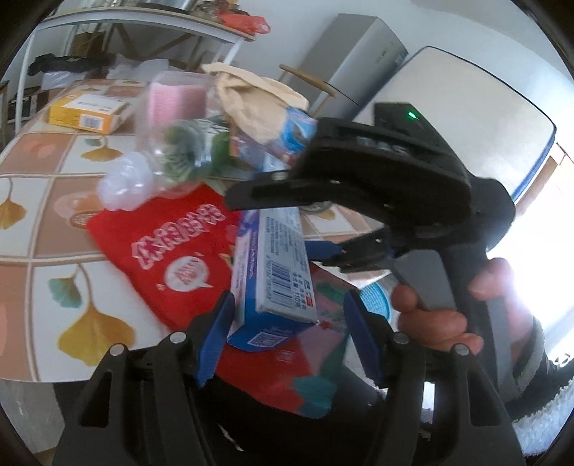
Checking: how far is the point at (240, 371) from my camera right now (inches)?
roughly 4.4 in
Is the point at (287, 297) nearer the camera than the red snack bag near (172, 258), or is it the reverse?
the point at (287, 297)
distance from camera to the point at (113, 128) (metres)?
roughly 0.186 m
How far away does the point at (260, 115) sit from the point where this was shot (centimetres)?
roughly 20.7 cm
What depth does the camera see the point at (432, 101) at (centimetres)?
roughly 115.4 cm
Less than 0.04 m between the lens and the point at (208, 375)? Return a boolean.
false
